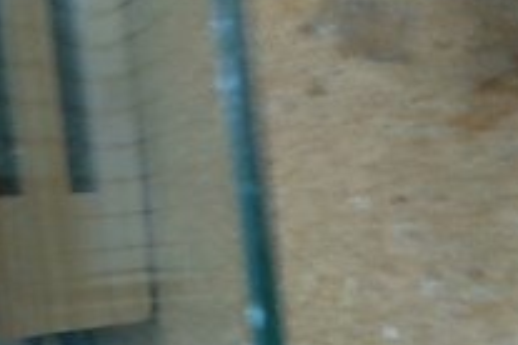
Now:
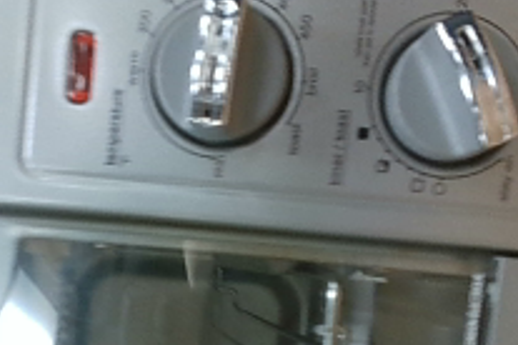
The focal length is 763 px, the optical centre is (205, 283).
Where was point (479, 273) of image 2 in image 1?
out of view
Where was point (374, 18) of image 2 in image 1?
out of view
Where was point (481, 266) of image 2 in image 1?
out of view
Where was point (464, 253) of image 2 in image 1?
out of view
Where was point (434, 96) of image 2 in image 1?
out of view
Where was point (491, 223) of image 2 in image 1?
out of view
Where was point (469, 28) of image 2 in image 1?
out of view
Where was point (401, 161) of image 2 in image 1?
out of view
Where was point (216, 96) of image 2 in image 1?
out of view
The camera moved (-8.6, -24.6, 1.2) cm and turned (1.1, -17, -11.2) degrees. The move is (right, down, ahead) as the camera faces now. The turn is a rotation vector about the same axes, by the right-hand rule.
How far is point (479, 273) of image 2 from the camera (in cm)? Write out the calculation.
Match in image 1: out of view, so can't triangulate
Estimated depth: about 21.1 cm
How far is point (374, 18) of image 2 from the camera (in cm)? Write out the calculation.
Match in image 1: out of view, so can't triangulate
Estimated depth: about 20.3 cm
